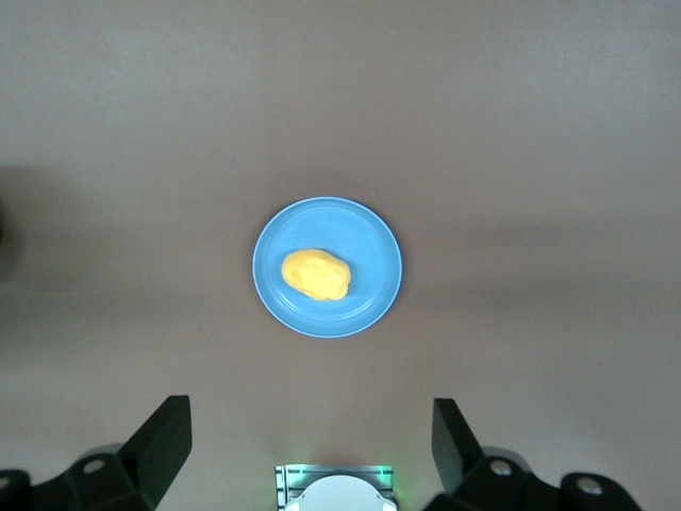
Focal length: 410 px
Does the potato span less than 0.033 meters in width? (yes/no)
no

Relative to the potato @ <315, 273>, how far left/right, up/down and forward/back is the blue plate @ <367, 309>, using the camera's directions? I need it in metres. No need to be exact. Use signs: + is right and up and forward.
[+0.07, -0.05, +0.05]

